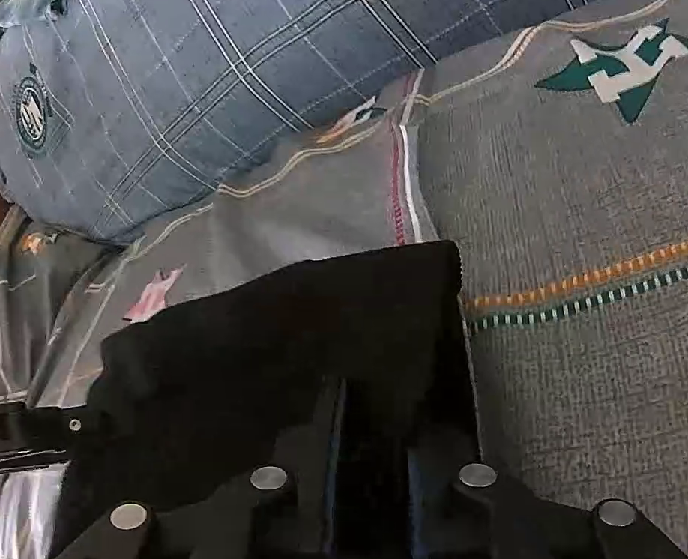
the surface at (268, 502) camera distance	3.1 inches.
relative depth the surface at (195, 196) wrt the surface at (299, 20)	6.9 inches.
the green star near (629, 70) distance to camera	7.1 inches.
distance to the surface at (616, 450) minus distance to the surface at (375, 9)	-10.5 inches.
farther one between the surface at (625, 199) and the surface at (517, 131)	The surface at (517, 131).
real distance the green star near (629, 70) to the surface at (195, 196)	20.3 inches.
